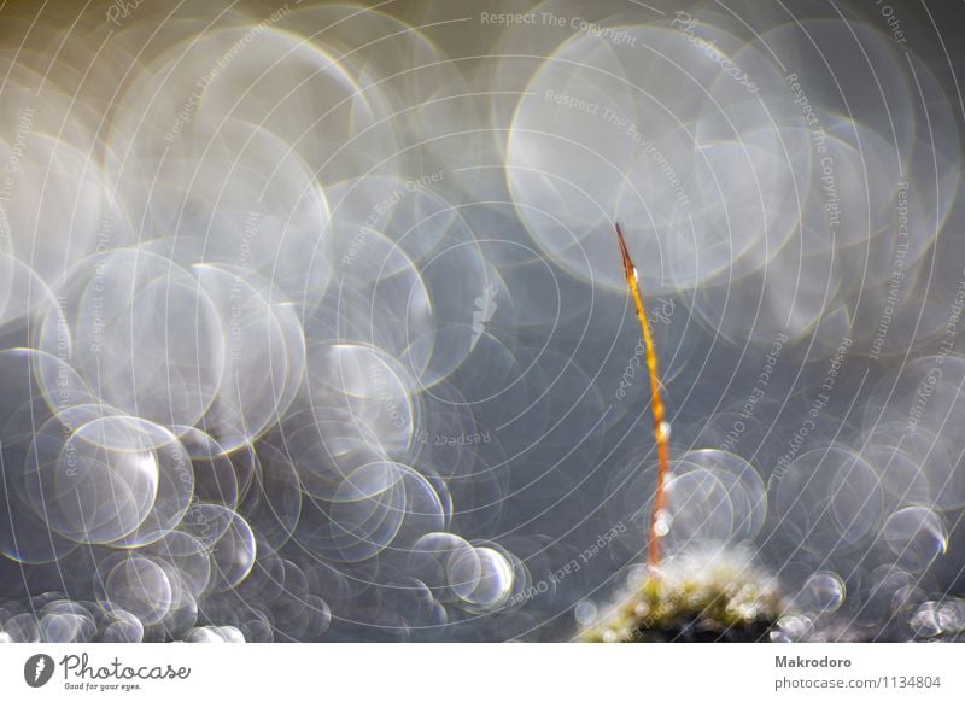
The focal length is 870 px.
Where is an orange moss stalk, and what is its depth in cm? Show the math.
Pixel: (658, 410)
Edge pixels: (616, 222), (658, 565)
Apparent size = sqrt((658 - 616)**2 + (565 - 222)**2) = 346 px
Actual size ~ 1.9 cm
Distance = focal length * actual size / apparent size = 870 * 1.9 / 346 = 4.8 cm
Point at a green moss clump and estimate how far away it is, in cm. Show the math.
Pixel: (695, 603)
Edge pixels: (582, 632), (777, 586)
Apparent size = sqrt((777 - 582)**2 + (632 - 586)**2) = 200 px
Actual size ~ 1.1 cm
Distance = focal length * actual size / apparent size = 870 * 1.1 / 200 = 4.8 cm
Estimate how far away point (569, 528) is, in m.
0.047
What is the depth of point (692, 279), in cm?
4.6
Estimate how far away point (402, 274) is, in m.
0.047
